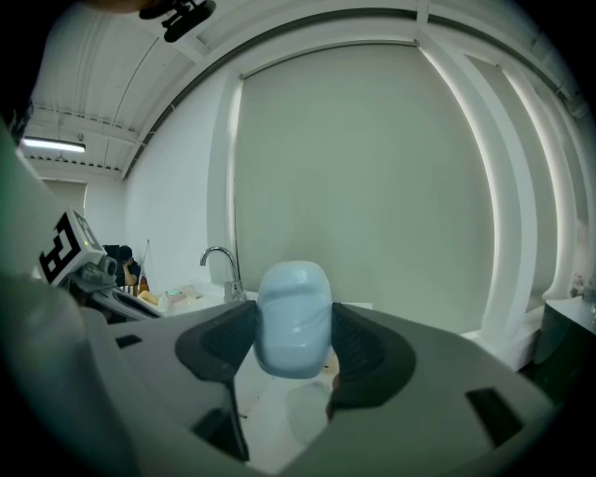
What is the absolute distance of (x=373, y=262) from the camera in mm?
604

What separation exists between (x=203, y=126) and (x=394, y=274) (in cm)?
146.2

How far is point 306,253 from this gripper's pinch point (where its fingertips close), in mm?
608

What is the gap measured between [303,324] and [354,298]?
674mm

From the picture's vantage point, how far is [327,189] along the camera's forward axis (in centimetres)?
66.0

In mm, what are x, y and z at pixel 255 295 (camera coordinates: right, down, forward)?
(-183, 261, 570)

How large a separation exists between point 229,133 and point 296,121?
0.49 metres

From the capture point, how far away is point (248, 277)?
848mm

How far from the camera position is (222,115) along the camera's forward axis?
0.72 metres

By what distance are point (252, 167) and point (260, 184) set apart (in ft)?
0.46

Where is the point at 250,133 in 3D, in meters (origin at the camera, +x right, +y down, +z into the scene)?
(-0.322, -0.689, 0.804)

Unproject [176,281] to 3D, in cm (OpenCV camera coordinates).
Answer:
(-92.4, 35.2, 85.0)

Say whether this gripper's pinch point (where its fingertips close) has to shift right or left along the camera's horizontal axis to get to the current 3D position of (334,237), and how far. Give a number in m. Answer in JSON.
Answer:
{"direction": "right", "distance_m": 0.184}

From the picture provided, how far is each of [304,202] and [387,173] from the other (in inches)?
16.91

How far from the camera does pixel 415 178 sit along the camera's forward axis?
51.5 cm

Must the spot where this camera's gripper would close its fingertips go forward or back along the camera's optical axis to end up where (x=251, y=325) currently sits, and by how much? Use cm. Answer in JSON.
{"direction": "back", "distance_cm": 2.6}

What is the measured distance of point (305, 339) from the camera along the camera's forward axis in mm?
76

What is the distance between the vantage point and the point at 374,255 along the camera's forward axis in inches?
23.65

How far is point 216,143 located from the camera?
0.71m

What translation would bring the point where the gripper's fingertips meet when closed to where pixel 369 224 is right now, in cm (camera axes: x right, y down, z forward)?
(33.4, -10.6, 49.7)

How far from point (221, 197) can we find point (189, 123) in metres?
0.81

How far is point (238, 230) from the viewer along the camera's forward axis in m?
0.85

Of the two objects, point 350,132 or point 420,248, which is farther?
point 350,132

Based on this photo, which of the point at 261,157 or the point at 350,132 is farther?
the point at 261,157

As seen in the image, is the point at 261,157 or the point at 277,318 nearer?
the point at 277,318
